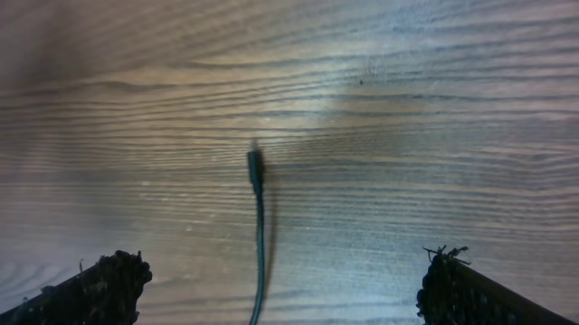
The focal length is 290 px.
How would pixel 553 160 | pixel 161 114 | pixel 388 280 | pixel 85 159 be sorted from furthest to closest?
pixel 85 159 → pixel 161 114 → pixel 388 280 → pixel 553 160

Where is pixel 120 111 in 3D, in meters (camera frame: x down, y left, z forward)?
(-0.037, 0.124, 0.219)

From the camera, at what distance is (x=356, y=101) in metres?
0.171

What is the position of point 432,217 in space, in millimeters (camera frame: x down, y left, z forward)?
(33, -86, 172)

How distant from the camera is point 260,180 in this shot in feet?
0.635

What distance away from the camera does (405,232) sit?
17.8cm

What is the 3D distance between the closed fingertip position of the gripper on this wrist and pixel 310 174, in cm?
9.8

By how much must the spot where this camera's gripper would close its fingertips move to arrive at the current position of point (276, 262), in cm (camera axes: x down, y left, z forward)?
(3.7, 0.7, 11.3)

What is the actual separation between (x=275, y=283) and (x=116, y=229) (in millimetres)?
142

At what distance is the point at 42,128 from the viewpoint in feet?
0.804

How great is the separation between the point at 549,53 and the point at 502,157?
0.054m

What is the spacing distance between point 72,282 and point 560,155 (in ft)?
0.684

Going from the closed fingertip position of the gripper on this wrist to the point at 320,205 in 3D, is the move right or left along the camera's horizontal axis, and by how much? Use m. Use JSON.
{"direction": "right", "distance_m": 0.022}

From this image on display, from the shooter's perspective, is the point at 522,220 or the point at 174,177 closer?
the point at 522,220

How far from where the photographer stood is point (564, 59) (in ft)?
0.461

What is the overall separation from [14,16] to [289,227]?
0.268 meters

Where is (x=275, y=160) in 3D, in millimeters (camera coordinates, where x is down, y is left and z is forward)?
(-1, 7, 192)

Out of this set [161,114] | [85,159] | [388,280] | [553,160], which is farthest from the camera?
[85,159]

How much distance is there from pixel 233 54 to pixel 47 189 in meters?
0.215

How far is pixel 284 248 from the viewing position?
0.204 m

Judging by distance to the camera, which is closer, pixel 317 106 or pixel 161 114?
pixel 317 106

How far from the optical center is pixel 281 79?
18.0cm

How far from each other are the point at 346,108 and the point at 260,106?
5.4cm

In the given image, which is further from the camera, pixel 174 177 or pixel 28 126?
pixel 28 126

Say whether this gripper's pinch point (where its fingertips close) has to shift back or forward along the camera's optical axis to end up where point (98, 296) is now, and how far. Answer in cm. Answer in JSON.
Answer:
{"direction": "back", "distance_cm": 2.3}

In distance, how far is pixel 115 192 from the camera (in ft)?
0.776

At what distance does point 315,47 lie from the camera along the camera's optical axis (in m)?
0.171
